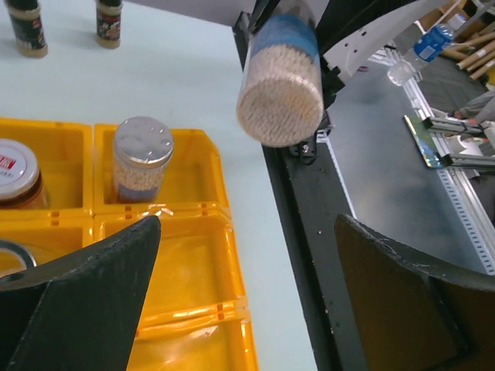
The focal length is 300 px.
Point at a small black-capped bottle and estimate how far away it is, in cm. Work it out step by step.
Location: (104, 25)
Opposite edges: (97, 24), (120, 24)
Span in the image = 120 - 97 = 23 px
Actual span: about 3.6 cm
Distance from the camera = focal length * actual span / span in the image = 300 * 3.6 / 23 = 47.0 cm
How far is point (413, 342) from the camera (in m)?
0.079
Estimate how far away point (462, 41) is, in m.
3.524
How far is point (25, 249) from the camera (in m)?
0.258
